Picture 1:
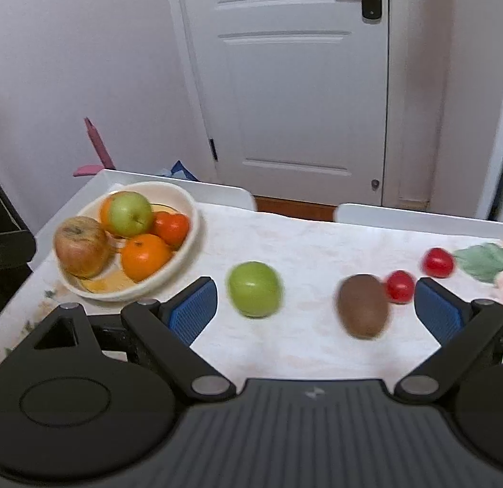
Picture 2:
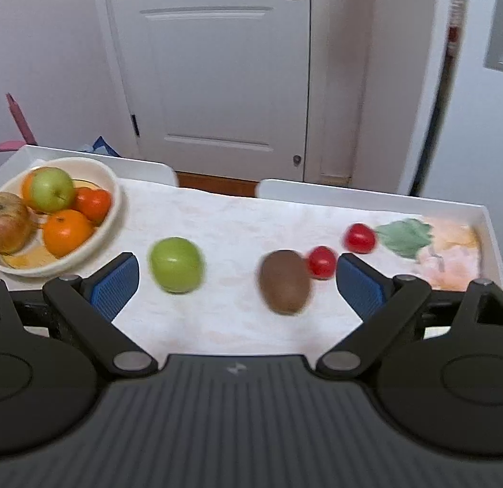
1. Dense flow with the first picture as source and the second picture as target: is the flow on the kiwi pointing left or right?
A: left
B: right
A
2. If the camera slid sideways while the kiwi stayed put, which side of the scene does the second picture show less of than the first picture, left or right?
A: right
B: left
B
